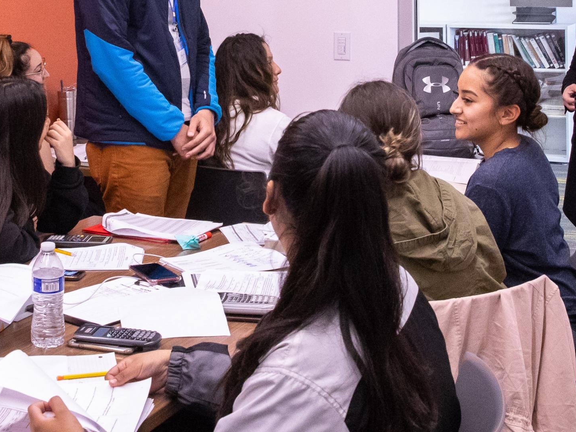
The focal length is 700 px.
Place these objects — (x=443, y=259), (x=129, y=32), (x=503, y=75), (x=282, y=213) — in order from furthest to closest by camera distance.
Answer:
(x=129, y=32) → (x=503, y=75) → (x=443, y=259) → (x=282, y=213)

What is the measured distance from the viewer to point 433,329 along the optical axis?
3.50 feet

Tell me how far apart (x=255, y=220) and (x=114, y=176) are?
53cm

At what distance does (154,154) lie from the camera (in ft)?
8.35

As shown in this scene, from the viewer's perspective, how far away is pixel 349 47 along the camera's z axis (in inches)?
159

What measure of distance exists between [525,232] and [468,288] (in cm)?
31

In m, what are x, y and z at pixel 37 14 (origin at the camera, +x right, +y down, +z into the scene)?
(-1.34, -1.08, 3.81)

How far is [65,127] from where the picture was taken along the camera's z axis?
2.26 m

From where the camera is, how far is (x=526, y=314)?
1.40 metres

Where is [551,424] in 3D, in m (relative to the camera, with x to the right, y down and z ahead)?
(0.55, 0.44, 1.44)

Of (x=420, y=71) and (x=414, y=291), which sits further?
(x=420, y=71)

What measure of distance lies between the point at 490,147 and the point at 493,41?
4.89 metres

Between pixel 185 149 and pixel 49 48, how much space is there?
5.99 feet

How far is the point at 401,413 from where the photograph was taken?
894 mm

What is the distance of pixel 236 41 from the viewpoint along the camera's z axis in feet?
9.54

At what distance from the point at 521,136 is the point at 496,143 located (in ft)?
0.24

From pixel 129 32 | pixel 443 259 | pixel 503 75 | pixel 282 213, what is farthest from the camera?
pixel 129 32

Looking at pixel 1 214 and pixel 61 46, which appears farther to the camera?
pixel 61 46

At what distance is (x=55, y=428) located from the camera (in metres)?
1.01

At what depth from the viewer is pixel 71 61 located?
13.4ft

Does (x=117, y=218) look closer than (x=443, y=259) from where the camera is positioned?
No

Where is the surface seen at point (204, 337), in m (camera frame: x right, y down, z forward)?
(-0.17, 0.24, 1.42)

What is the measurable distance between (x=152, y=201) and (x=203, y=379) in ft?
4.72
